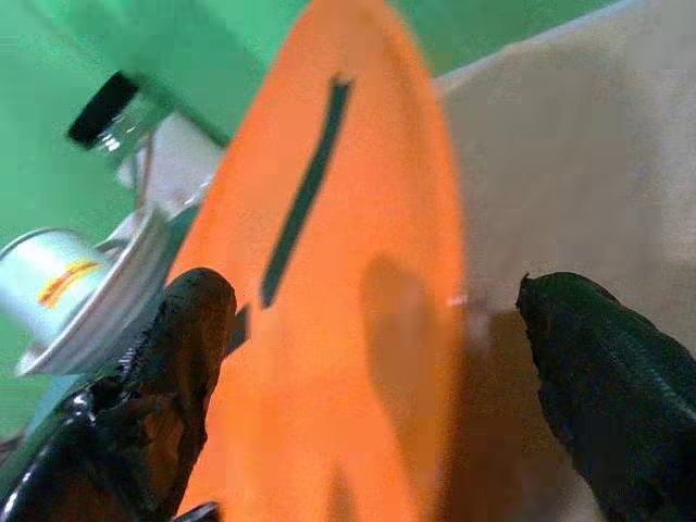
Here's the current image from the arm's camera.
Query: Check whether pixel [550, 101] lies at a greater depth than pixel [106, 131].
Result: No
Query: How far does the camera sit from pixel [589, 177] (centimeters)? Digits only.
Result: 13.6
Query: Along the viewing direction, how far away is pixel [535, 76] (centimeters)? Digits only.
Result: 19.3
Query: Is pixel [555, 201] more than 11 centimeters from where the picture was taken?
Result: Yes
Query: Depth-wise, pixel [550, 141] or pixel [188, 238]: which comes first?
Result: pixel [550, 141]
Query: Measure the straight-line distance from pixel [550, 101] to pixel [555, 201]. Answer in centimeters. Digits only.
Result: 5.9
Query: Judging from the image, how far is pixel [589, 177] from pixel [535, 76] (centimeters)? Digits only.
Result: 8.0
